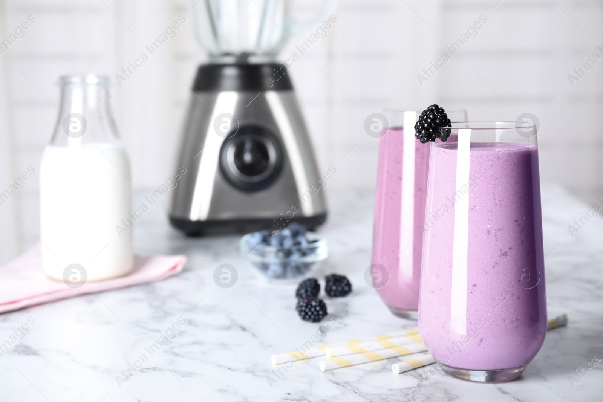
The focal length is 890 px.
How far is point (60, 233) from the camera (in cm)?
72.0
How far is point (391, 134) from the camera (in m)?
0.649
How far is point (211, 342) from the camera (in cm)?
62.3
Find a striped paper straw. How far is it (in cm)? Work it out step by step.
Pixel: (324, 347)
Edge pixels: (271, 359), (418, 330)
Size in pixels = sqrt((418 - 271)^2 + (359 - 330)^2) = 150 px
Actual size: about 10.0 cm
Distance = focal length * actual size / size in pixels = 890 * 10.0 / 150 = 59.3 cm
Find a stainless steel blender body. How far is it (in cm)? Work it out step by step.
Pixel: (245, 155)
Edge pixels: (241, 63), (250, 230)
Size in pixels = sqrt((250 - 241)^2 + (230 - 63)^2) = 167 px
Actual size: about 16.8 cm
Distance = focal length * actual size / size in pixels = 890 * 16.8 / 167 = 89.5 cm
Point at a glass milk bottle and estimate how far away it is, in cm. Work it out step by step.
Pixel: (85, 188)
Edge pixels: (85, 76), (85, 282)
Size in pixels = 282 - 76 = 206 px
Actual size: about 16.9 cm
Distance = focal length * actual size / size in pixels = 890 * 16.9 / 206 = 73.0 cm
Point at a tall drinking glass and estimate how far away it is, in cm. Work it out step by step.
Pixel: (484, 252)
Edge pixels: (482, 380), (485, 121)
Size in pixels = sqrt((485 - 482)^2 + (380 - 121)^2) = 259 px
Actual size: about 16.0 cm
Distance = focal length * actual size / size in pixels = 890 * 16.0 / 259 = 55.0 cm
